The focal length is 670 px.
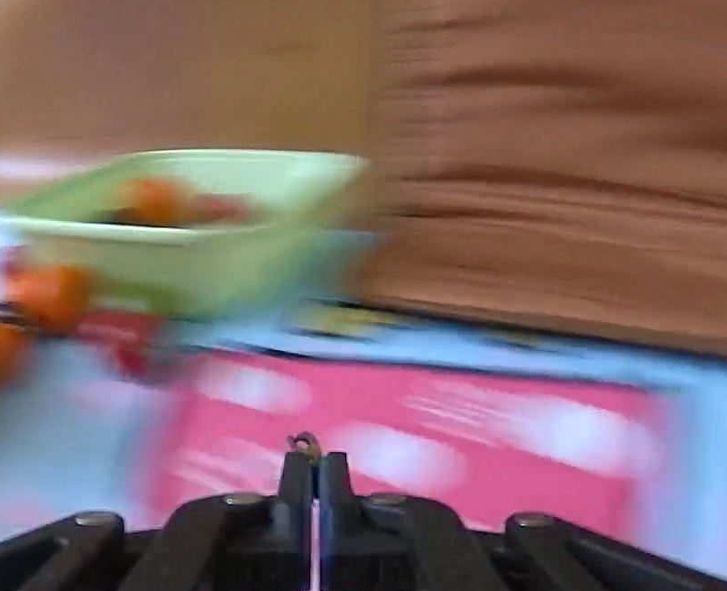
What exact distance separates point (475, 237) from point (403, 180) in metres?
0.09

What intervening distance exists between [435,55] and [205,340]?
23.3 centimetres

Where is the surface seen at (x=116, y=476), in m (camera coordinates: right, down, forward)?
(-0.087, 0.064, 0.221)

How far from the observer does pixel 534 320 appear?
0.29 meters

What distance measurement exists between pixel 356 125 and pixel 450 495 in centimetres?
31.0

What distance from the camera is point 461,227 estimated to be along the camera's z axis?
1.309 feet

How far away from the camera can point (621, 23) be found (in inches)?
14.08

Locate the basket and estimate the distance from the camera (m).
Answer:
[193, 259], 0.297 m

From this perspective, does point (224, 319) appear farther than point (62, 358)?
Yes

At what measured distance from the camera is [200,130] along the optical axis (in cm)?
49.3

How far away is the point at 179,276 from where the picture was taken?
0.30 metres

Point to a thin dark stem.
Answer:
[306,444]

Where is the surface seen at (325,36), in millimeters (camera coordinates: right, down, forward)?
(-24, -176, 433)

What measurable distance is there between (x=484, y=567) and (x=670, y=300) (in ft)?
0.90

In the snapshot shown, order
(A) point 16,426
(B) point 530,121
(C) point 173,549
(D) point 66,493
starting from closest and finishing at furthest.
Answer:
1. (C) point 173,549
2. (D) point 66,493
3. (A) point 16,426
4. (B) point 530,121

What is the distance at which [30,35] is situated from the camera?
478 mm

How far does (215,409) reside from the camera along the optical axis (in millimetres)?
257

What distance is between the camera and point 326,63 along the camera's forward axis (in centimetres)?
44.3

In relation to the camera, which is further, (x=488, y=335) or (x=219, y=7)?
(x=219, y=7)
